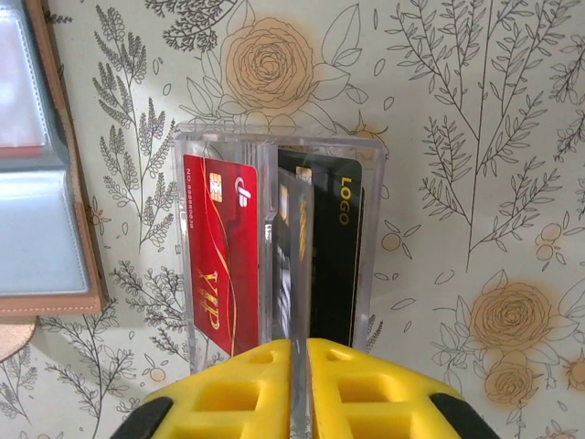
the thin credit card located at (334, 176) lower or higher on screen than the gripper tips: higher
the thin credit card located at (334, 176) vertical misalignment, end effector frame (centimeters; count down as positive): -3.6
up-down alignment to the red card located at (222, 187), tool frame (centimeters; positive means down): -2.4
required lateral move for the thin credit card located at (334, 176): right
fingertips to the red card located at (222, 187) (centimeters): 7.1
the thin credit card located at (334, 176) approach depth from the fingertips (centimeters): 3.8
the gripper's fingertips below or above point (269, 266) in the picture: below
